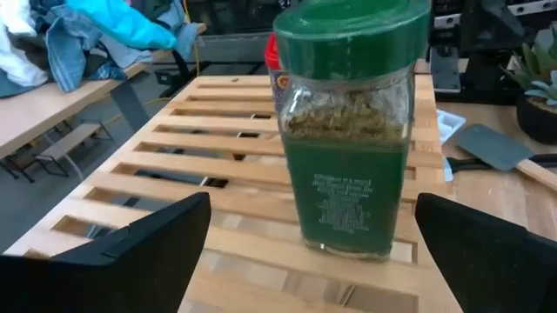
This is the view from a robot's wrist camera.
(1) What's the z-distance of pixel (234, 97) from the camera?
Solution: Roughly 300 millimeters.
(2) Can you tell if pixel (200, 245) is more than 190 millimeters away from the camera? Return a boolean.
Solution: False
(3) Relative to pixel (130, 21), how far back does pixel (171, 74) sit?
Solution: Roughly 2230 millimeters.
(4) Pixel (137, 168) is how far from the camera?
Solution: Roughly 231 millimeters.
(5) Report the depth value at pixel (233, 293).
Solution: Roughly 137 millimeters.
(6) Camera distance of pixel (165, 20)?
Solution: Roughly 1215 millimeters.
